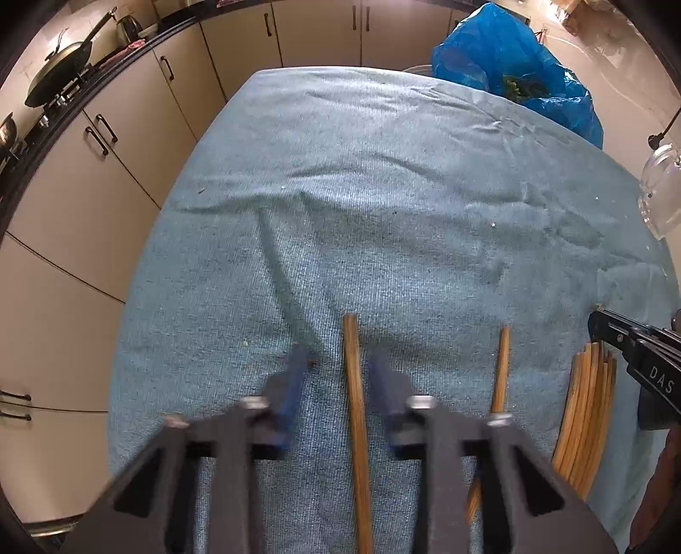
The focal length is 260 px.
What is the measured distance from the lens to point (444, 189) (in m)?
0.163

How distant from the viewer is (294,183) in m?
0.165

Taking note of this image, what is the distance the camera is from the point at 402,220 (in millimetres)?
153

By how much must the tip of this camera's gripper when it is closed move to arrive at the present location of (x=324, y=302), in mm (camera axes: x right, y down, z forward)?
(-7, -26, 6)

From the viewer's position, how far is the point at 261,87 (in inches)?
8.67

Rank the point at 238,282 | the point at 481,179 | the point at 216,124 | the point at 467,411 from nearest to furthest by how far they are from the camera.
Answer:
the point at 467,411 → the point at 238,282 → the point at 481,179 → the point at 216,124

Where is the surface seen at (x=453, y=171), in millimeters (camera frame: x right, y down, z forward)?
(87, -85, 170)

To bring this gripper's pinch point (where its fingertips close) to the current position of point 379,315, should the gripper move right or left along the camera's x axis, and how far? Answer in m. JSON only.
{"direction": "right", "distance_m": 0.022}

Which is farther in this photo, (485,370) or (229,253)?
(229,253)

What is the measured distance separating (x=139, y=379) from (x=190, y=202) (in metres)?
0.127

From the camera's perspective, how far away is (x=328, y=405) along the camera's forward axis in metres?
0.118

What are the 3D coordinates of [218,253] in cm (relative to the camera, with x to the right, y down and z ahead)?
(-7.3, -1.9, 14.7)

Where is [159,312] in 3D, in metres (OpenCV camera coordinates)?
(-0.110, 0.017, 0.134)

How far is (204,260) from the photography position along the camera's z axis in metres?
0.146

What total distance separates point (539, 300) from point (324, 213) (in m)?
0.152

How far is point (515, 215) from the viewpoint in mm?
156

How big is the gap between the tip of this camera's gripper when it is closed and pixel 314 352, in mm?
12

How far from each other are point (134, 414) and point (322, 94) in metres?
0.305

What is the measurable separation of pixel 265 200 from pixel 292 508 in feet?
0.599

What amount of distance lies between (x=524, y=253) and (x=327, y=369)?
14.9cm

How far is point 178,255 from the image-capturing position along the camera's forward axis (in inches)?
5.80

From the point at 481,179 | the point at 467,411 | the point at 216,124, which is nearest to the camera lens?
the point at 467,411

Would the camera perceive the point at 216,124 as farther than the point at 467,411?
Yes

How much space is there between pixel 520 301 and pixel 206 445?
0.571ft

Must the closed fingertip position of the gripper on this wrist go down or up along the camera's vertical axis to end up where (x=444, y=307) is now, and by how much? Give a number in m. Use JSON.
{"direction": "up", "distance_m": 0.022}

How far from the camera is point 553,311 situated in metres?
0.131

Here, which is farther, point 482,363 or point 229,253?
point 229,253
